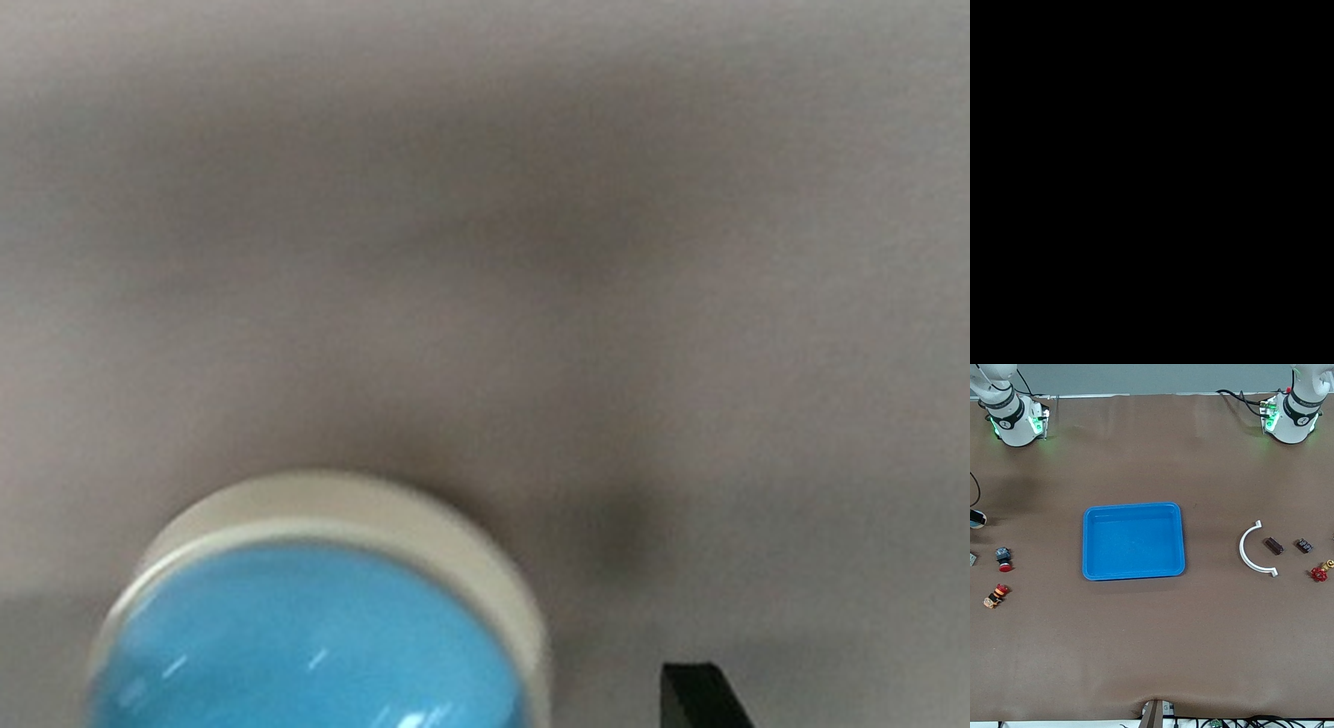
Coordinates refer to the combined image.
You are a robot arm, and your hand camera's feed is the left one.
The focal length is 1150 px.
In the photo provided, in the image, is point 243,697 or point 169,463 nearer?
point 243,697

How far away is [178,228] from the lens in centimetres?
14.8

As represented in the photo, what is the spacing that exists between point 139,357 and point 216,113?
0.036 meters

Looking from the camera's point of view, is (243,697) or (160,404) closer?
(243,697)

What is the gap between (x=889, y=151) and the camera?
5.47 inches

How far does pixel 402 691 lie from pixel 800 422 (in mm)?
61

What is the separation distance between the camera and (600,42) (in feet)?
0.446

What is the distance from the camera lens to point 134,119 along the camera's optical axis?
14.3cm

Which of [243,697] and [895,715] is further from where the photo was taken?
[895,715]

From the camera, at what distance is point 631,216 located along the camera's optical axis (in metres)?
0.144

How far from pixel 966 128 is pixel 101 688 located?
127 mm

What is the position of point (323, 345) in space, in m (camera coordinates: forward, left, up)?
(0.153, 0.022, 0.002)

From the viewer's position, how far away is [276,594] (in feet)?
0.458

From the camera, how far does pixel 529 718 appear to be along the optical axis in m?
0.156

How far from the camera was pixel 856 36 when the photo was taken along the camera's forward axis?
0.440ft

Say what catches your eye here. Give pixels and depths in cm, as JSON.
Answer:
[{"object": "blue-domed bell", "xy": [320, 727], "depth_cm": 13.6}]

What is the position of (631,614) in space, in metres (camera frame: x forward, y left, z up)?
(0.165, -0.020, -0.035)
